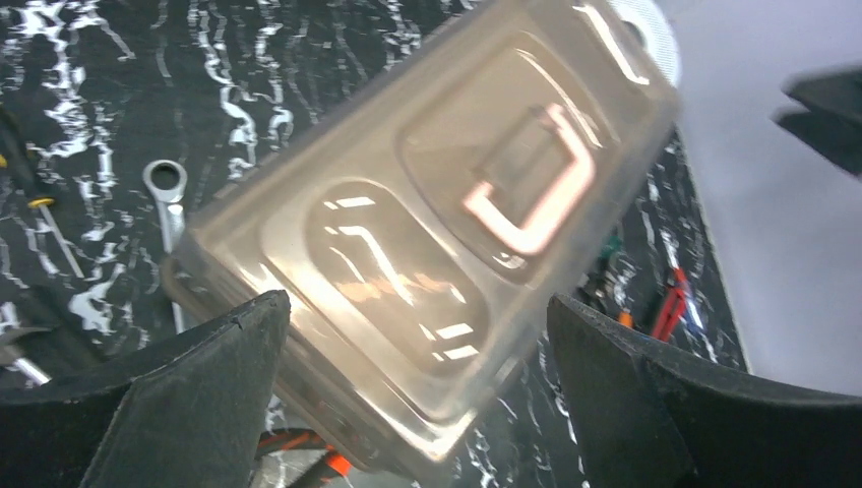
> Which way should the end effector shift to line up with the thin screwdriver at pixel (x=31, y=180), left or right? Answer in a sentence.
The lateral correction needed for the thin screwdriver at pixel (x=31, y=180) is to the left.
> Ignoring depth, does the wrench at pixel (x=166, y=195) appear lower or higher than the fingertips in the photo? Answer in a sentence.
The wrench at pixel (x=166, y=195) is higher in the photo.
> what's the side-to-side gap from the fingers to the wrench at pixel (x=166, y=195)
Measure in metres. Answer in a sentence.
Compared with the fingertips, the wrench at pixel (x=166, y=195) sits off to the side by 0.224 m to the left.
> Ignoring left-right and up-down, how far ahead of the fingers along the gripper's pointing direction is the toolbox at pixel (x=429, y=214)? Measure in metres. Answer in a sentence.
Moving straight along its axis, the tool tip reaches the level of the toolbox at pixel (x=429, y=214) after 0.104 m.
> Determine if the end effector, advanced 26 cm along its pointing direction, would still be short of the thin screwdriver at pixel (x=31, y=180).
no
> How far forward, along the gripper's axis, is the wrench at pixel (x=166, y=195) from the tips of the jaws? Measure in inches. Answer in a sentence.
The wrench at pixel (x=166, y=195) lies ahead of the gripper tips, along the gripper axis, by 7.8 in.
